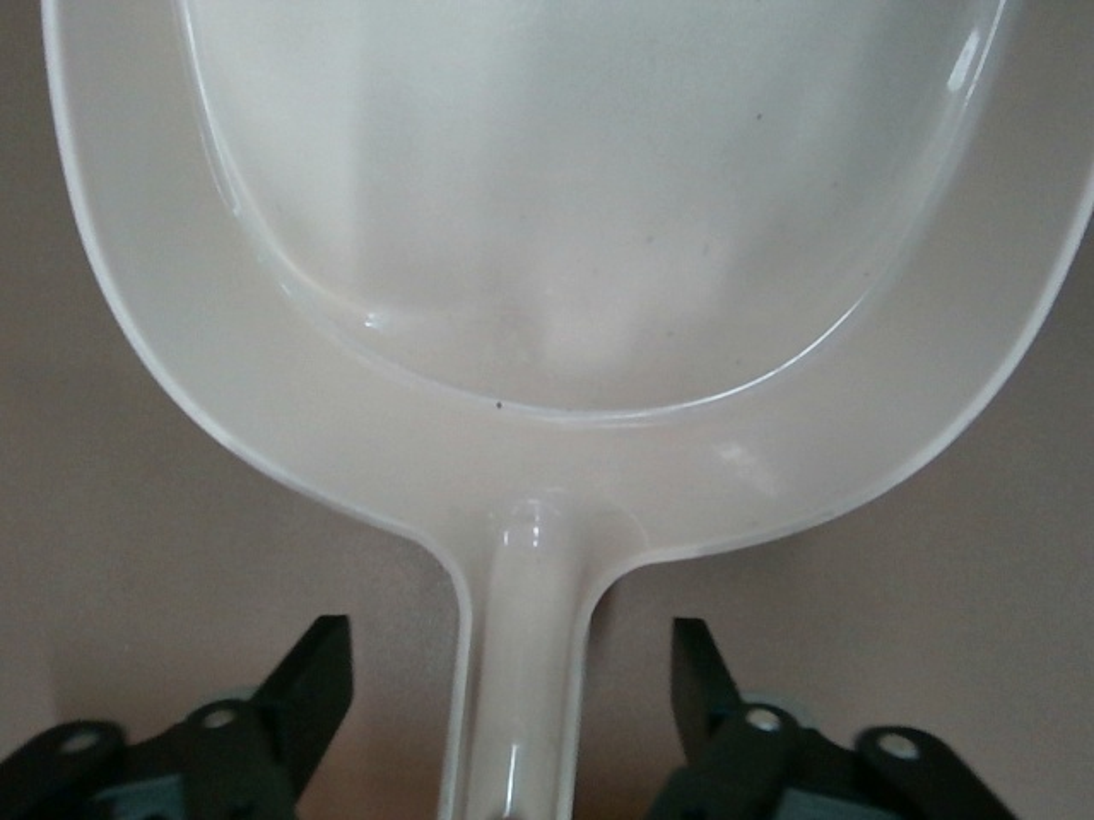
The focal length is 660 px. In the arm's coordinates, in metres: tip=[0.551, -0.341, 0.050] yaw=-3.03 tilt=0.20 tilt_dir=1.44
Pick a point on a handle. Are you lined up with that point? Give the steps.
Handle: pixel (522, 684)
Spot straight below the gripper: (510, 667)
Offset right in the picture ≈ 0.004 m
Offset up in the picture ≈ -0.002 m
Picture right, in the arm's axes = (cos(yaw), sin(yaw)) = (cos(-3.03), sin(-3.03)) = (-0.994, -0.111)
Picture up, in the arm's axes = (-sin(yaw), cos(yaw)) = (0.111, -0.994)
Move = offset right * picture right + offset up * picture up = 0.004 * (-0.994, -0.111) + (-0.002) * (0.111, -0.994) = (-0.004, 0.002) m
Target = tip + move = (0.551, -0.341) + (-0.004, 0.002) = (0.547, -0.339) m
Length of the move = sqrt((-0.004)^2 + 0.002^2) = 0.004 m
Lined up (within 0.02 m)? 0.004 < 0.02, so yes
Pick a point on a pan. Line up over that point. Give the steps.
Pan: pixel (582, 205)
Spot straight below the gripper: (510, 667)
Offset right in the picture ≈ 0.018 m
Offset up in the picture ≈ 0.111 m
Picture right, in the arm's axes = (cos(yaw), sin(yaw)) = (cos(-3.03), sin(-3.03)) = (-0.994, -0.111)
Picture up, in the arm's axes = (-sin(yaw), cos(yaw)) = (0.111, -0.994)
Move = offset right * picture right + offset up * picture up = 0.018 * (-0.994, -0.111) + 0.111 * (0.111, -0.994) = (-0.006, -0.112) m
Target = tip + move = (0.551, -0.341) + (-0.006, -0.112) = (0.545, -0.453) m
Length of the move = sqrt((-0.006)^2 + (-0.112)^2) = 0.112 m
Lined up before moving (within 0.02 m)? 0.112 >= 0.02, so no
